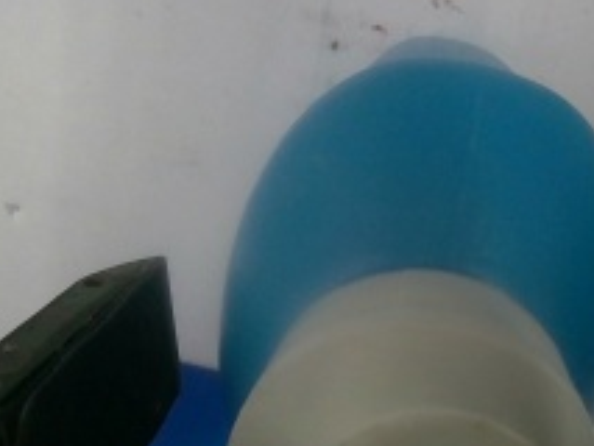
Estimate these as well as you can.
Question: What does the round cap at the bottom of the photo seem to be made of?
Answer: It seems to be made of plastic.

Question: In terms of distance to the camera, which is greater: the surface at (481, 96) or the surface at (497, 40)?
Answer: Of the surface at (481, 96) and the surface at (497, 40), the camera is farther from the surface at (497, 40).

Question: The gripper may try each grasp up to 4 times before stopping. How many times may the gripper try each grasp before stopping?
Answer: Up to 4 times

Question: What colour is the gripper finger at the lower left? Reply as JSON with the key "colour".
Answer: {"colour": "black"}

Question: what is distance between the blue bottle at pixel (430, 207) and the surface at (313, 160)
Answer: The blue bottle at pixel (430, 207) and the surface at (313, 160) are 1.7 centimeters apart.

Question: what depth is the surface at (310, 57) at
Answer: The range from the camera to the surface at (310, 57) is 22.8 centimeters.

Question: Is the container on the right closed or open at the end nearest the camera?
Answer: It looks closed, with a cap over that end.

